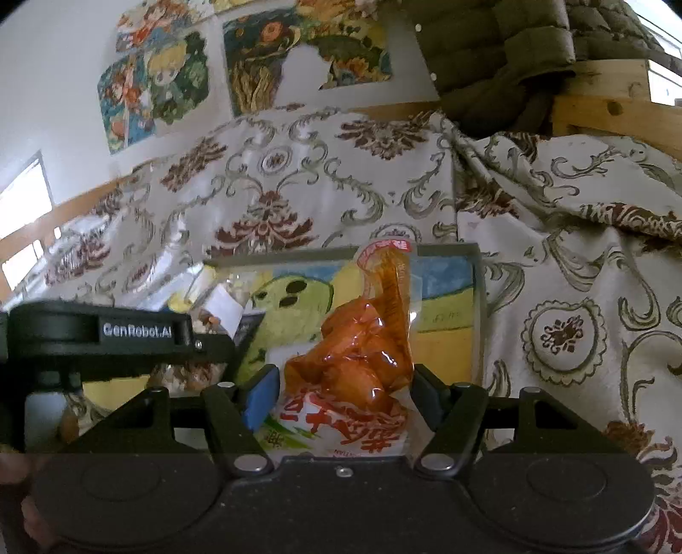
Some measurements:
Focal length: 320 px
<question>Distance of point (90, 414) from the lens? Answer in a sentence.</question>
<answer>The camera sees point (90, 414) at a depth of 0.210 meters.</answer>
<question>How far is point (608, 231) from point (180, 246)? Tell me briefly.</question>
<answer>Straight-line distance, point (608, 231) to point (180, 246): 0.550 meters.</answer>
<question>In this picture, how far from the camera is point (495, 91)? Answer in a sentence.</question>
<answer>The scene depth at point (495, 91) is 0.488 meters.</answer>
<question>Depth-wise, which is further back, point (94, 251) or point (227, 37)? Answer in a sentence.</question>
<answer>Between point (227, 37) and point (94, 251), the one that lies farther from the camera is point (227, 37).</answer>
<question>Report the depth value at point (608, 231). Answer in a sentence.</question>
<answer>Looking through the camera, point (608, 231) is about 0.214 meters away.</answer>
<question>Is point (333, 251) at less than 0.2 meters from the camera? (yes/no)</question>
<answer>no</answer>
